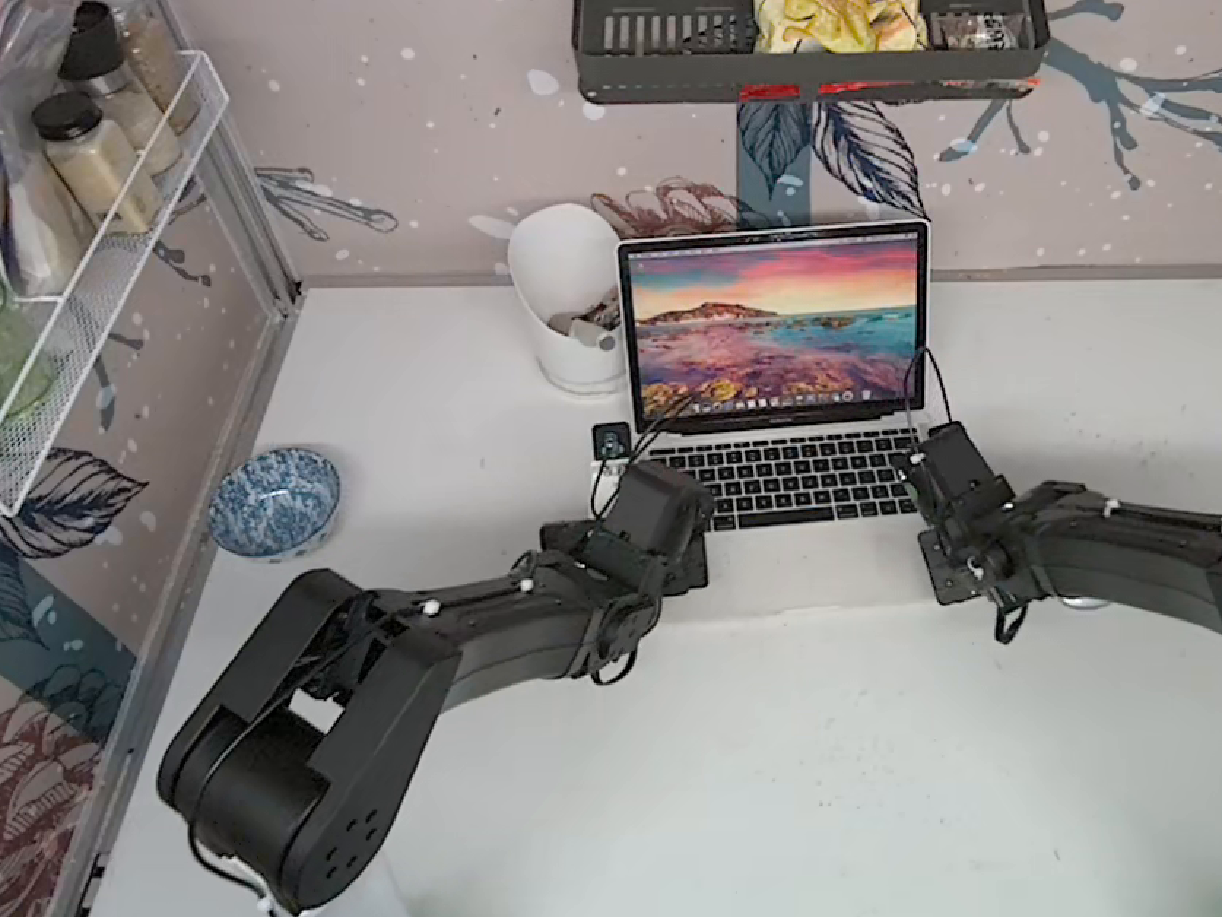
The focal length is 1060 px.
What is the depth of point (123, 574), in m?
0.98
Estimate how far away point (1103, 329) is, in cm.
120.7
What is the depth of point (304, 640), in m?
0.50
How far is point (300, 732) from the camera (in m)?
0.49
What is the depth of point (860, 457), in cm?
106.8
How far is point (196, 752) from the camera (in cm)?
48.2
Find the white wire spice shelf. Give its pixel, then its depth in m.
(92, 120), 0.761 m
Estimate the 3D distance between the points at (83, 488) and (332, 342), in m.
0.32
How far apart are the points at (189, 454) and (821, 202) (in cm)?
74.5
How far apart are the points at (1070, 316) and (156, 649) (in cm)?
100.0
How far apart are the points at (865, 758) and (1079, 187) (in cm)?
69.4
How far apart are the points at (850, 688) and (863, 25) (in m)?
0.56
